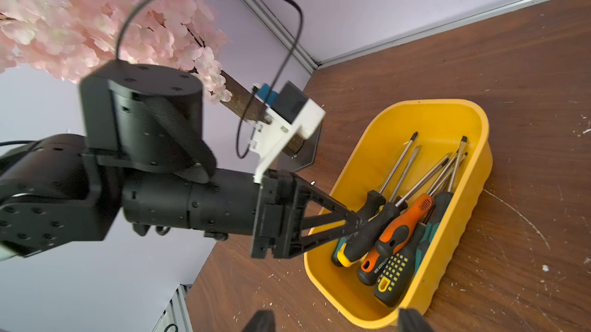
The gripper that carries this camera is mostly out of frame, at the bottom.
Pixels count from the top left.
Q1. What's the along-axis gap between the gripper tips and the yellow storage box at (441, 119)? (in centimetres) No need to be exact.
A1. 26 centimetres

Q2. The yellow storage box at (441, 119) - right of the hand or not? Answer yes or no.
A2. yes

